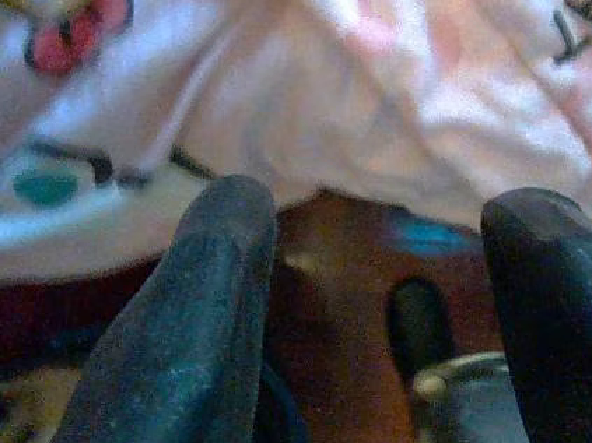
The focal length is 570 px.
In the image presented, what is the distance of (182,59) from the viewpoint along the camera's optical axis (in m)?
0.20

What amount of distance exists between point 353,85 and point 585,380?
0.472 feet

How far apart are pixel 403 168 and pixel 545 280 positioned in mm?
135

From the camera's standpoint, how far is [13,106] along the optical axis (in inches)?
8.74

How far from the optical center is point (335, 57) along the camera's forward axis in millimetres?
187

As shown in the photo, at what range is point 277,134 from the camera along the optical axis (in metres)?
0.21

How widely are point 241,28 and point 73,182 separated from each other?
0.10m

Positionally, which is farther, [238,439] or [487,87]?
[487,87]

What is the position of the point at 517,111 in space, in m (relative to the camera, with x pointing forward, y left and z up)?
(0.191, -0.077, 0.039)

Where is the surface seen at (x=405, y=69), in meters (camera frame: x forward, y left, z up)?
(0.186, -0.037, 0.052)

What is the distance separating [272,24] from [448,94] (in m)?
0.07

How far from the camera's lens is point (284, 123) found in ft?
0.66

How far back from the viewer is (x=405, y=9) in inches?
7.19

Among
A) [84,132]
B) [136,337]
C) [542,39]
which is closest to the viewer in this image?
[136,337]

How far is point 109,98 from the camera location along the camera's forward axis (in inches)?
8.38

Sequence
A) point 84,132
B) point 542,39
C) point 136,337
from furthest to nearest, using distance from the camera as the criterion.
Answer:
1. point 84,132
2. point 542,39
3. point 136,337

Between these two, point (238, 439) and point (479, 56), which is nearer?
point (238, 439)

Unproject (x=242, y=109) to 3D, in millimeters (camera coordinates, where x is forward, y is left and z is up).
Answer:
(202, 19, 40)

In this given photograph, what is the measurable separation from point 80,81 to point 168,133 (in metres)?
0.04

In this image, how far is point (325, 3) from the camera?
7.14 inches

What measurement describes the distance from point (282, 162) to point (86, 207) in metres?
0.09

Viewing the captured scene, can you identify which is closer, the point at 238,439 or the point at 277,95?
the point at 238,439

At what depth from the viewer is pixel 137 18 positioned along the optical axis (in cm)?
19.7
